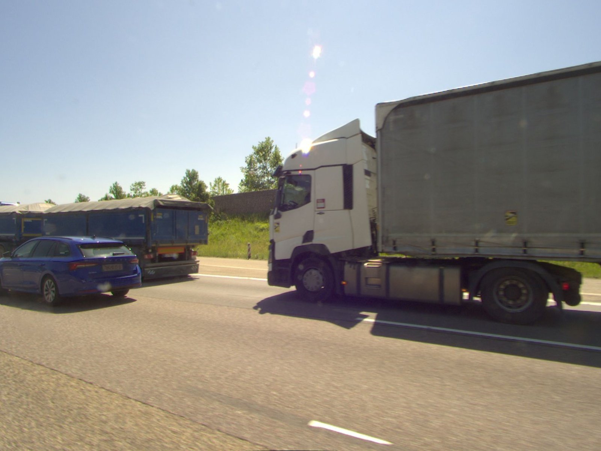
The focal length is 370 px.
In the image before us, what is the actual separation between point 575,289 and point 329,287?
4.22m

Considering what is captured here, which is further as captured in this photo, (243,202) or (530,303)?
(243,202)

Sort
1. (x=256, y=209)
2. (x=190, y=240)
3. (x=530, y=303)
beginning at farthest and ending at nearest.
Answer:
(x=256, y=209) → (x=190, y=240) → (x=530, y=303)

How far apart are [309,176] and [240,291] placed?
3.64m

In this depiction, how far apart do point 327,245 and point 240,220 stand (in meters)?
28.2

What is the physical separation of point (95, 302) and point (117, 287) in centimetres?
84

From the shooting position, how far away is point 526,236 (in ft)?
20.0

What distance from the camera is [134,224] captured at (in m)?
11.7

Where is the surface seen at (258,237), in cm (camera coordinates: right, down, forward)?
(-359, 101, 3145)

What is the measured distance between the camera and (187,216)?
41.2ft

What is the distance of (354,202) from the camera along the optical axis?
7627 mm

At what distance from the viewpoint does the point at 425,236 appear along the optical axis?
6871 mm

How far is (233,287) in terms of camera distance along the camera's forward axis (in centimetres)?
1053

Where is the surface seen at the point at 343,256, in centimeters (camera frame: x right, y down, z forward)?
(98, 69, 837)

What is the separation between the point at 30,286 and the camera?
807cm

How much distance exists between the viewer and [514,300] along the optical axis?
6434 millimetres

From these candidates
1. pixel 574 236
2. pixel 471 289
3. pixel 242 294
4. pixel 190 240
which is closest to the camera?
pixel 574 236

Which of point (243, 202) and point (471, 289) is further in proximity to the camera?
point (243, 202)

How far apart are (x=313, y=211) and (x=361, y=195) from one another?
1.16 meters

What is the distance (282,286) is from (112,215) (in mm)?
7226

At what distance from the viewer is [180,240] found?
1237 cm

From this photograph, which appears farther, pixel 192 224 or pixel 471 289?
pixel 192 224

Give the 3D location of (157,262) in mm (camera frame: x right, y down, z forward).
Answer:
(-4715, 1156, 11982)
